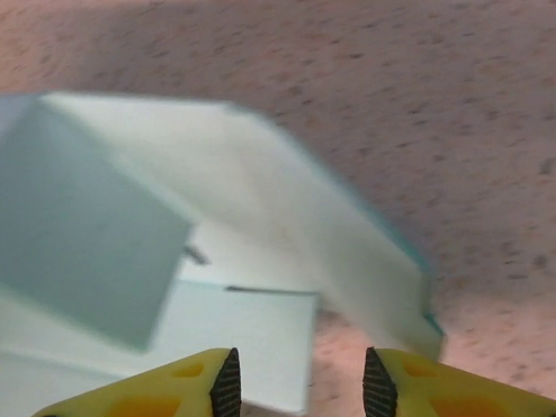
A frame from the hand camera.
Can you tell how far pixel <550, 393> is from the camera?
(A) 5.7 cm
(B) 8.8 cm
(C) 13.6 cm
(C) 13.6 cm
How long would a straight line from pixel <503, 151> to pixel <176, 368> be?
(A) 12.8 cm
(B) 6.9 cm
(A) 12.8 cm
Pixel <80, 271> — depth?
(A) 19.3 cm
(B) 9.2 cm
(B) 9.2 cm
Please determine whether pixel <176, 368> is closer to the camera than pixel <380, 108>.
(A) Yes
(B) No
(A) Yes
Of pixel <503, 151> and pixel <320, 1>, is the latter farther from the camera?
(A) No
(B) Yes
(B) Yes
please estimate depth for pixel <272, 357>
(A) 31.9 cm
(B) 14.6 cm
(B) 14.6 cm
